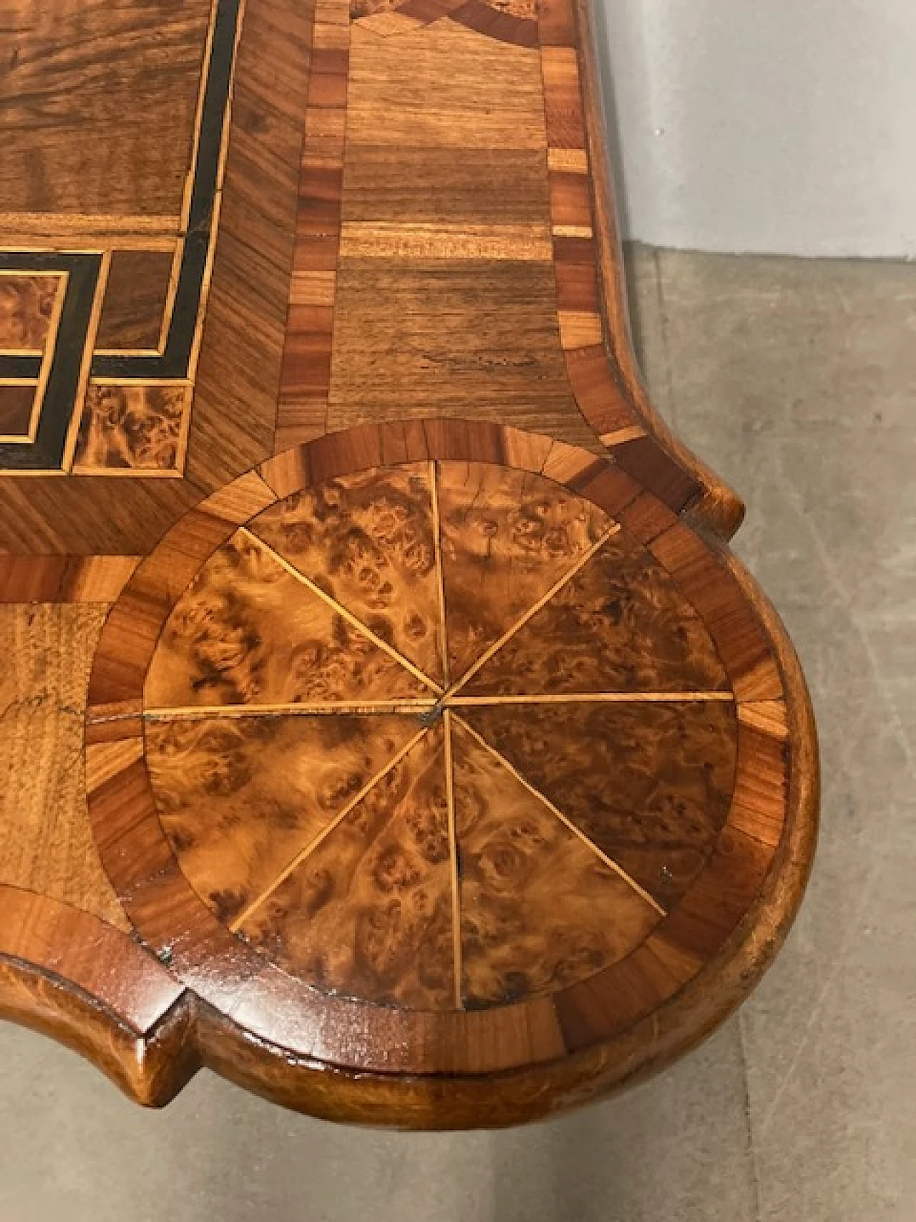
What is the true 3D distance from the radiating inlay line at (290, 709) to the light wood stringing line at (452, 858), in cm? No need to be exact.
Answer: 6 cm
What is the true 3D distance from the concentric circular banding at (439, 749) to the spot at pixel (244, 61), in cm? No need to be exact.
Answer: 29 cm
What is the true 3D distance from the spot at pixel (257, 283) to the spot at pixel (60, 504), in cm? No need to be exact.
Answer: 10 cm
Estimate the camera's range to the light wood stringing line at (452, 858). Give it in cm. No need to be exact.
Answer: 45 cm
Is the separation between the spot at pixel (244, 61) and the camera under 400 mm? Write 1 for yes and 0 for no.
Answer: 0
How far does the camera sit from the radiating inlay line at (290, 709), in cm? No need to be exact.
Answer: 47 cm
